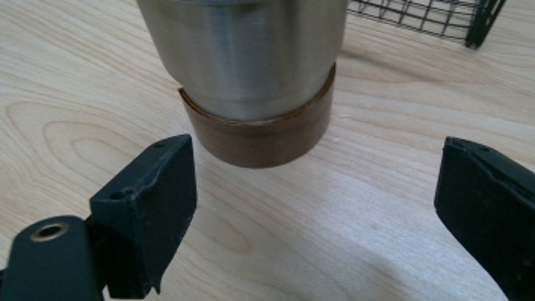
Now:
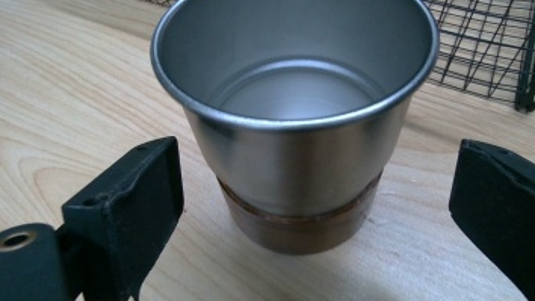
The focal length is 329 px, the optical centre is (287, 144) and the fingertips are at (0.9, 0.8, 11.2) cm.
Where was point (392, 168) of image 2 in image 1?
[347, 95]
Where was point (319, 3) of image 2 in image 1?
out of view
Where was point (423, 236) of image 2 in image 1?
[373, 150]
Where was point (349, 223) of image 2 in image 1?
[308, 129]
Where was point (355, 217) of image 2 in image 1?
[309, 126]
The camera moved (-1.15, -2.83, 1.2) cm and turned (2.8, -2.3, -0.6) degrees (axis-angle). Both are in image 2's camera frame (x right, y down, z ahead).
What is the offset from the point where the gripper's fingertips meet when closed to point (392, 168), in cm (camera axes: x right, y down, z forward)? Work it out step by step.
In image 1: (347, 95)
Lens distortion: small
Without the rotation = (347, 95) rotated by (-2.8, 2.3, 0.6) degrees = (361, 112)
Disparity in y = 112 - 168 = -56 px
Pixels from centre = 112 - 144 = -32 px
Depth = (focal length * move down - pixels from centre * move ahead) / disparity = (329 * (-2.83) - (-32) * 1.2) / (-56) = (-931.07 - (-38.4)) / (-56) = -892.67 / (-56) = 15.9 cm
Right of the camera = (x - centre x) * depth / focal length = (392 - 287) * 15.9 / 329 = 5.1 cm
Down from the camera = (y - centre y) * depth / focal length = (168 - 144) * 15.9 / 329 = 1.2 cm
Offset = (right, down, depth) - fingertips = (5.1, 1.2, 15.9) - (0.9, 0.8, 11.2) = (4.2, 0.4, 4.7) cm
Between the fingers? no
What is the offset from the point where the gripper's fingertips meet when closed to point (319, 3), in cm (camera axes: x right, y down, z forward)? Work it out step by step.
In image 1: out of view, so can't triangulate
Depth ~ 12.0 cm
Right of the camera = (x - centre x) * depth / focal length = (319 - 287) * 12.0 / 329 = 1.2 cm
Down from the camera = (y - centre y) * depth / focal length = (3 - 144) * 12.0 / 329 = -5.1 cm
Offset = (right, down, depth) - fingertips = (1.2, -5.1, 12.0) - (0.9, 0.8, 11.2) = (0.3, -5.9, 0.8) cm
Between the fingers? no
